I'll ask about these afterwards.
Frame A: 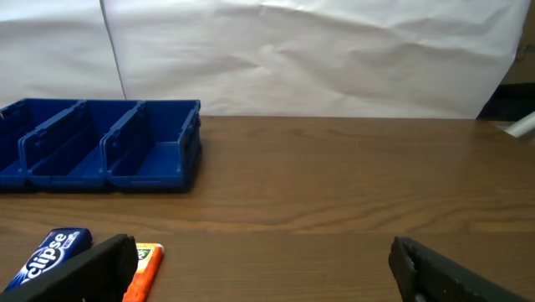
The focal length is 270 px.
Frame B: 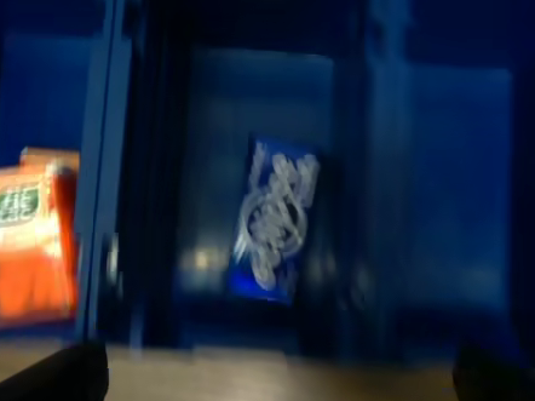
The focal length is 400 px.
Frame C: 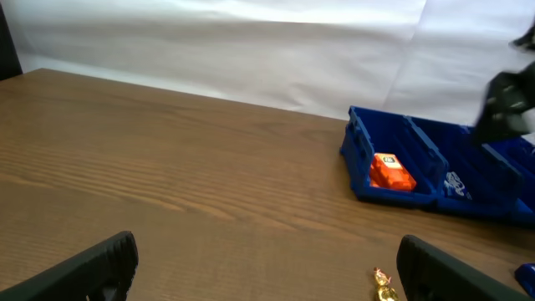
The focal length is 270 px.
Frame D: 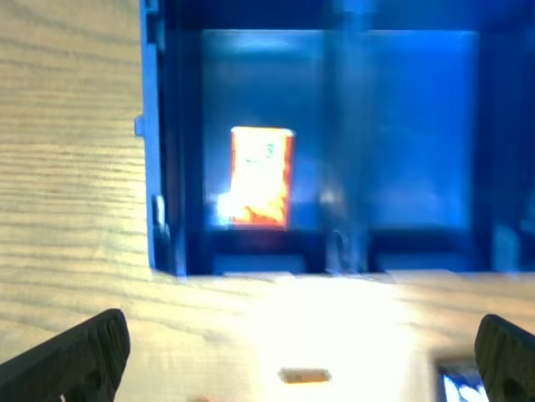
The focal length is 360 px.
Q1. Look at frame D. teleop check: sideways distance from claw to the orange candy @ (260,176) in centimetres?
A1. Left 2.7 cm

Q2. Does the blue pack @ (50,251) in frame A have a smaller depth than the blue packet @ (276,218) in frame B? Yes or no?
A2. No

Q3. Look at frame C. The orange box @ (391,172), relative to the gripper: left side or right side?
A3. Right

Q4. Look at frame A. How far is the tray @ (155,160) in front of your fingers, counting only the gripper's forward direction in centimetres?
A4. 31.3 cm

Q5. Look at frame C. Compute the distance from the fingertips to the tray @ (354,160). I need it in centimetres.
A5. 34.5 cm

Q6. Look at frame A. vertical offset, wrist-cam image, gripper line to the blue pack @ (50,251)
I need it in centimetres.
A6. Down 13.4 cm

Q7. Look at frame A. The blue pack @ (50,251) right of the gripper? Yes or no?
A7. No

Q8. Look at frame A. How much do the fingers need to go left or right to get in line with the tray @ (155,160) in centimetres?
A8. Left 18.8 cm

